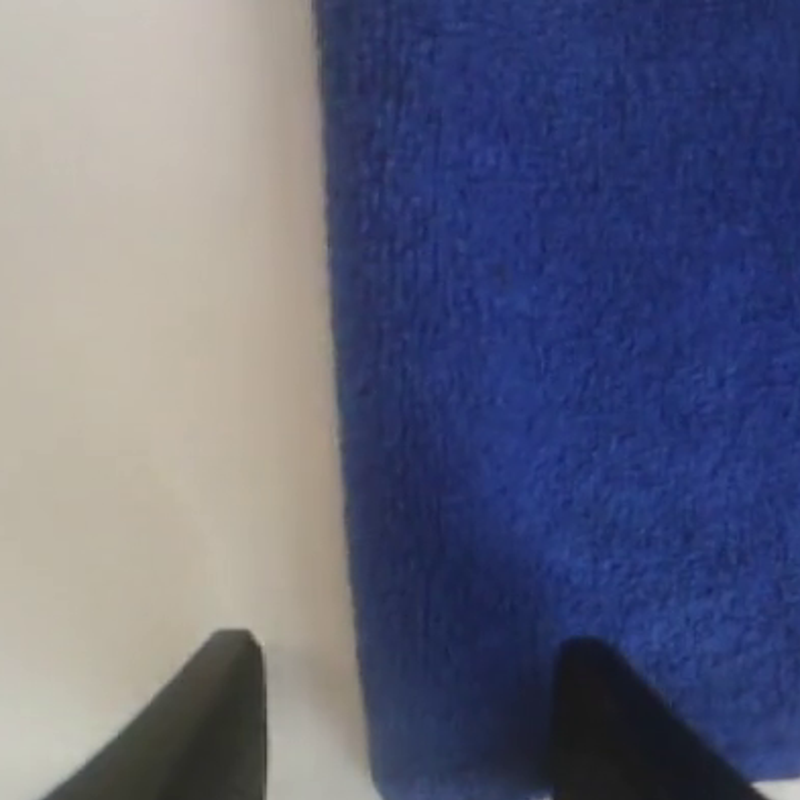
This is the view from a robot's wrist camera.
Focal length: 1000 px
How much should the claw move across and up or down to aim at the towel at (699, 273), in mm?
About 37 millimetres to the right and 49 millimetres up.
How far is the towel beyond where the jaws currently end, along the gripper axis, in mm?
22 millimetres more.
